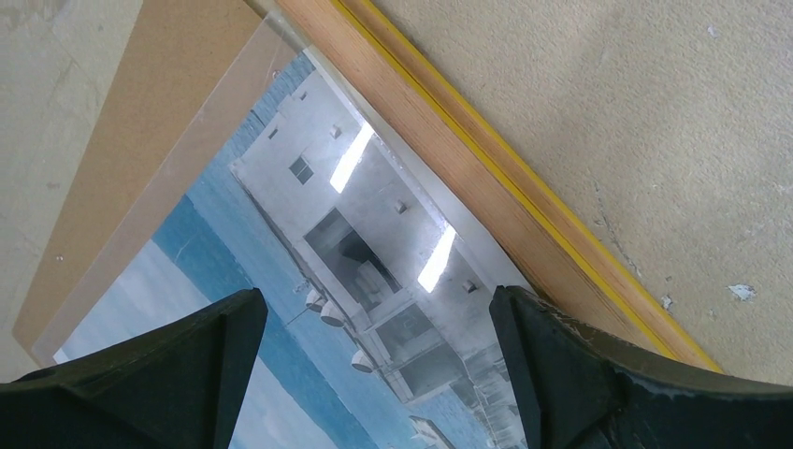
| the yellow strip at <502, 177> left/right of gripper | right |
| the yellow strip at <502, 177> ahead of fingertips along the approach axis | 3 centimeters |
